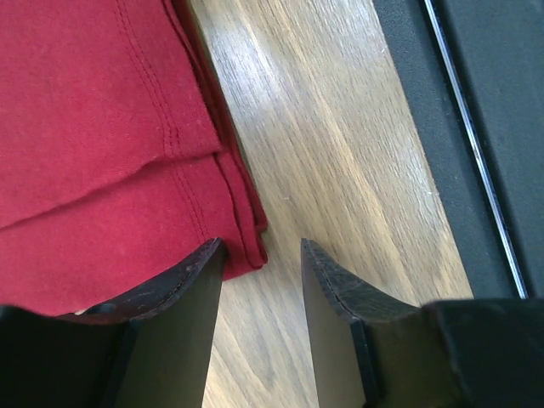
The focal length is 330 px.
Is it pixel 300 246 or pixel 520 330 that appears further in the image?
pixel 300 246

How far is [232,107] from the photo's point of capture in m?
0.148

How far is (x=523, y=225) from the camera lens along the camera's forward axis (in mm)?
133

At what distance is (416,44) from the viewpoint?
0.127 metres

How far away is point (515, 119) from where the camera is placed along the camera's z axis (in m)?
0.125

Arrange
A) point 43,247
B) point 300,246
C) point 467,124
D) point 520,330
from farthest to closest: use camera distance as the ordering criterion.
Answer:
point 43,247 > point 300,246 > point 467,124 > point 520,330

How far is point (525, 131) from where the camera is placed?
12.5 centimetres

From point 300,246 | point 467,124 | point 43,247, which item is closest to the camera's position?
point 467,124

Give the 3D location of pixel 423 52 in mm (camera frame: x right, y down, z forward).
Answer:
(58, -60, 127)

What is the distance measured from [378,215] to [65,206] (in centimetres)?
15.8

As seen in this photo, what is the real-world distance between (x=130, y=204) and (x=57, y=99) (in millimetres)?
62

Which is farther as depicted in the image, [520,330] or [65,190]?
[65,190]

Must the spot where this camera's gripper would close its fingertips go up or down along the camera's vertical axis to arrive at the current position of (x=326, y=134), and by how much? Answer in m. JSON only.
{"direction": "up", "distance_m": 0.048}

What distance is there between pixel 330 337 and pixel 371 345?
0.063 ft

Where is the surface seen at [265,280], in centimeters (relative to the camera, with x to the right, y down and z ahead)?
(-0.4, 3.5, 16.4)

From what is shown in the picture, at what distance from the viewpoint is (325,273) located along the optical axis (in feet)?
0.327

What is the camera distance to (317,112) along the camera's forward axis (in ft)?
0.461

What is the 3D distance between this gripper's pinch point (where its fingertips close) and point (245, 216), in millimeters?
16

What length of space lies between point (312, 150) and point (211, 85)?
0.175ft

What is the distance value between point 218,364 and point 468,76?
0.592 ft

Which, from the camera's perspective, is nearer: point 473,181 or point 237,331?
point 473,181

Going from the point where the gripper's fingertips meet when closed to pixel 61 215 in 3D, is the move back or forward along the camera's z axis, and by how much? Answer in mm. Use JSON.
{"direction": "forward", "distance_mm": 26}

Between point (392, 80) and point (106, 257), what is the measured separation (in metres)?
0.163

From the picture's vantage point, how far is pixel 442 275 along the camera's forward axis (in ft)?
0.474

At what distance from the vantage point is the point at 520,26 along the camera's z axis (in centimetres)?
11.8

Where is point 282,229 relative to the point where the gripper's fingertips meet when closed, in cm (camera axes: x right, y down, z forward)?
(1.0, -0.7, 0.6)

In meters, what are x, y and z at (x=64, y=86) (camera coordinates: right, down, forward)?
(-0.101, -0.059, 0.158)
